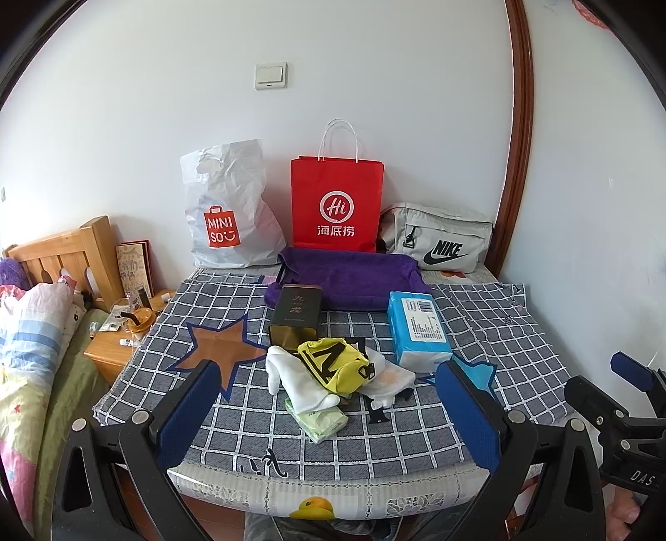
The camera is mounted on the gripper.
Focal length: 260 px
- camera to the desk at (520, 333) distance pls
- 0.480 metres.
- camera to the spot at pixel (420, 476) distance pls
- 0.254 metres.
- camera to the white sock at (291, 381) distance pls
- 0.307 metres.
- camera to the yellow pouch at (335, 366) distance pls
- 0.346 metres.
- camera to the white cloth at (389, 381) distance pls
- 0.359 metres.
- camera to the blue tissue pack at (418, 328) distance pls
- 0.414 metres.
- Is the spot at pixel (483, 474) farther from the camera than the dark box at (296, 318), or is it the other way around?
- The dark box at (296, 318).
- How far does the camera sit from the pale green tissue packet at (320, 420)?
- 0.300 metres.
